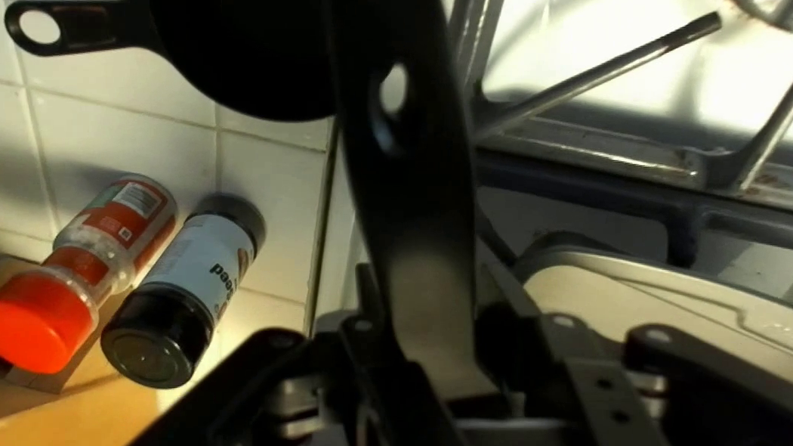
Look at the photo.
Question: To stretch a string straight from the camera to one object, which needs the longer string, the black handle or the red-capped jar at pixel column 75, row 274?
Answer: the red-capped jar

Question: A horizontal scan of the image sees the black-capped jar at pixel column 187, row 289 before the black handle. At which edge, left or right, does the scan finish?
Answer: right

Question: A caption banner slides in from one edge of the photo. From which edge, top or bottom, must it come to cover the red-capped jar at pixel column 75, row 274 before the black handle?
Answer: bottom

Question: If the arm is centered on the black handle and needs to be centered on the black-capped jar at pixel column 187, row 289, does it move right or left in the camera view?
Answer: left

